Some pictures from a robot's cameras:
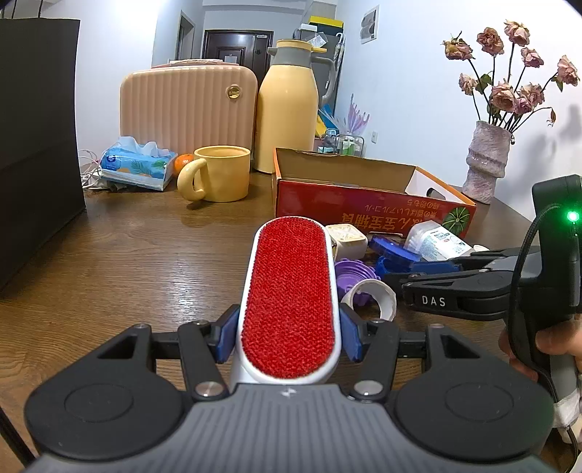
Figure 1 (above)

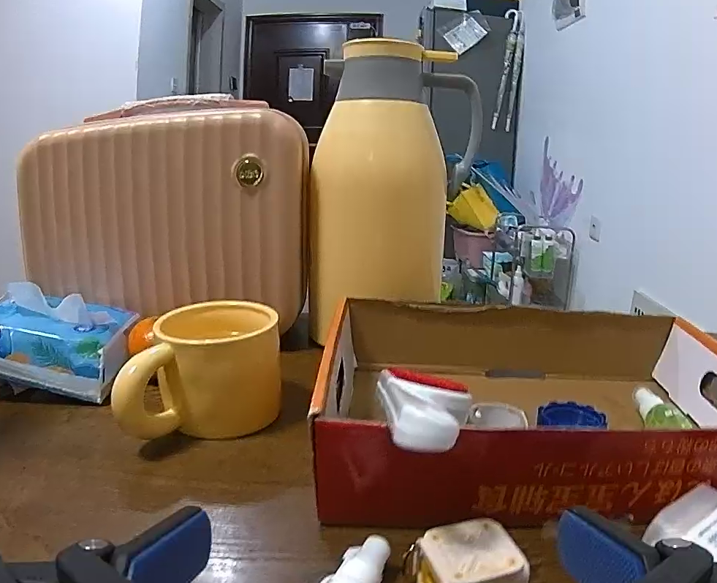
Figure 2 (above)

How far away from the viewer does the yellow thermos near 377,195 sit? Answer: 0.514 metres
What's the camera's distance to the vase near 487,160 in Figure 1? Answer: 0.611 metres
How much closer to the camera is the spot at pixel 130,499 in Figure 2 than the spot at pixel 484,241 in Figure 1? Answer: 0.123 metres
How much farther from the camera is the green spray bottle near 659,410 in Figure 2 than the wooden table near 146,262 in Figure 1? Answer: 0.095 metres
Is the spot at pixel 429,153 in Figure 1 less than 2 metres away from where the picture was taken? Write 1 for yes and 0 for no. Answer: 1
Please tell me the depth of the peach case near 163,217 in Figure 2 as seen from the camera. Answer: 0.506 metres
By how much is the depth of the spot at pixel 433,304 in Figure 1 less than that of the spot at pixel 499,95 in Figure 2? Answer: 2.779 metres
